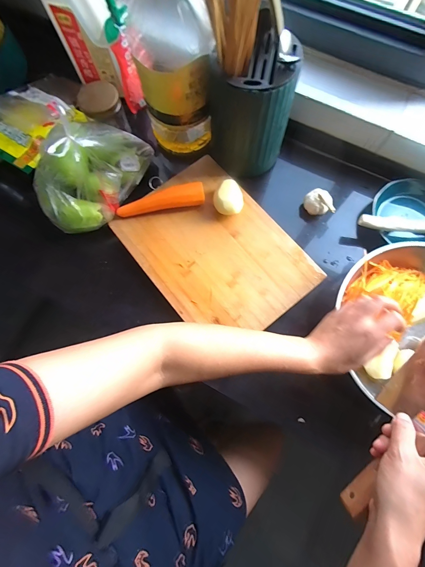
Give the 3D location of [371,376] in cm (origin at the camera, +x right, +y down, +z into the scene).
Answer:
(27.7, 16.2, 47.3)

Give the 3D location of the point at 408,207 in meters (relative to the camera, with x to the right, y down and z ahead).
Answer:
(0.423, -0.164, 0.586)

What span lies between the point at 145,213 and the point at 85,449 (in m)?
0.420

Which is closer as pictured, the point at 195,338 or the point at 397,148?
the point at 195,338

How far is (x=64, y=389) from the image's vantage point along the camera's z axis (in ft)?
0.650

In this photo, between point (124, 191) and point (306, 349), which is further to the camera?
point (124, 191)

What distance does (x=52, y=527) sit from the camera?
0.894ft

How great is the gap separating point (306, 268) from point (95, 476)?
19.10 inches

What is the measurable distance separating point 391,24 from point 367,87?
0.097 metres

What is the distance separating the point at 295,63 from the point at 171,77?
21.6cm

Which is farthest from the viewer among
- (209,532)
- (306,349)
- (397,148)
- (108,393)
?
(397,148)

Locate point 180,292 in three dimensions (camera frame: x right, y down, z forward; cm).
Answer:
(-6.2, 1.7, 52.4)

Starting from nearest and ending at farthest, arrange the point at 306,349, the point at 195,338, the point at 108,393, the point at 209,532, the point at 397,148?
the point at 108,393 → the point at 195,338 → the point at 306,349 → the point at 209,532 → the point at 397,148

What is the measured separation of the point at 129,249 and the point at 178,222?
11.3 cm

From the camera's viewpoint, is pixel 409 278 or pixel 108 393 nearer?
pixel 108 393

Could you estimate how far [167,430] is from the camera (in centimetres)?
55.4

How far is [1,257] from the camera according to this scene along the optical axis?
26.74 inches

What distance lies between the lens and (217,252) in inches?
21.36

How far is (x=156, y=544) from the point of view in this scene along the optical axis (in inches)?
14.95

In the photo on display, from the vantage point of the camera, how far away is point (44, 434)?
18.2 centimetres

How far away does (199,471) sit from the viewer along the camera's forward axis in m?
0.521

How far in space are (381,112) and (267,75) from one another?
281mm

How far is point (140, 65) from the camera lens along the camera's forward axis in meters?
0.488
